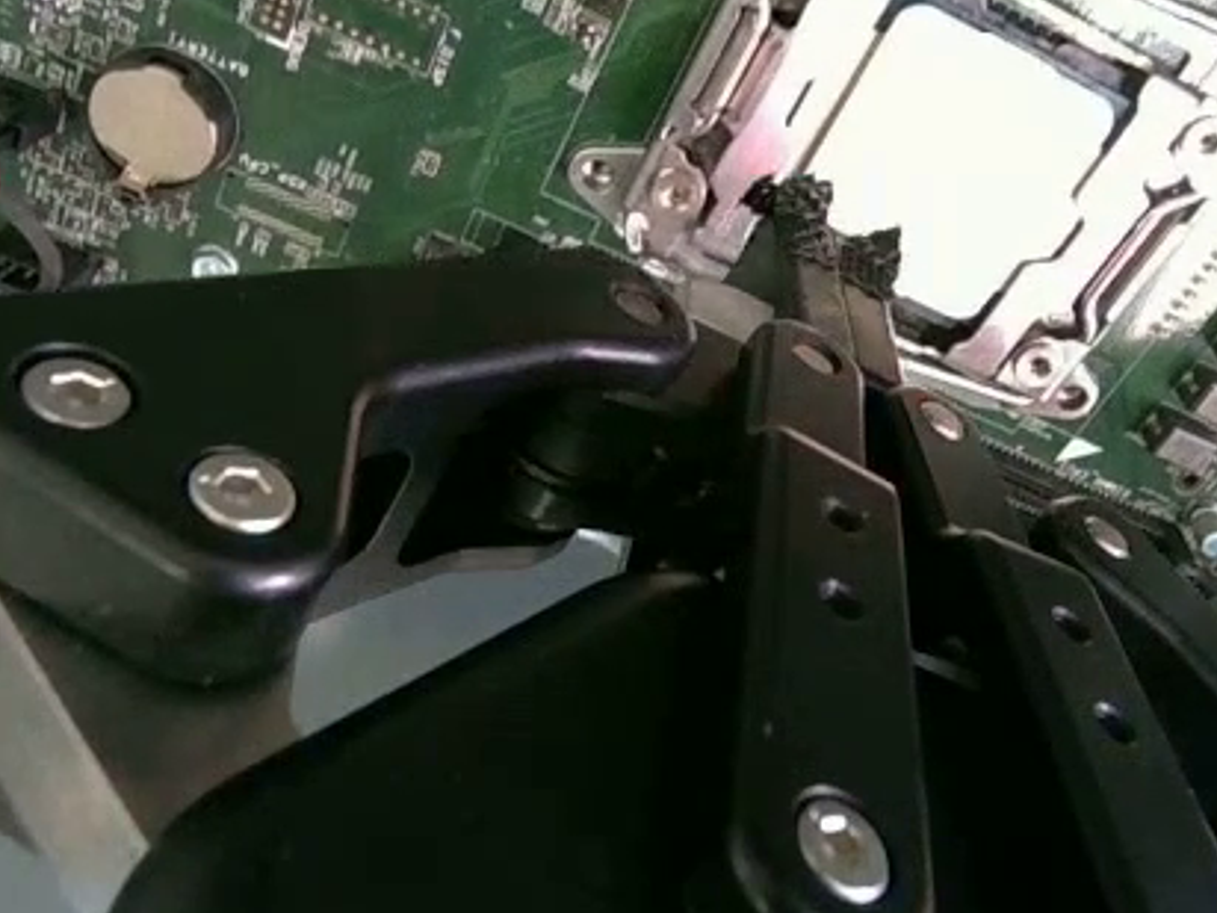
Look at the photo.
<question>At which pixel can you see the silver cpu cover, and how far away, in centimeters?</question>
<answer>(742, 33), 17 cm</answer>
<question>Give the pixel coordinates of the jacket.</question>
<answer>not in this picture</answer>
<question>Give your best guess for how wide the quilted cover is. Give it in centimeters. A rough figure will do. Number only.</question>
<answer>not in the image</answer>
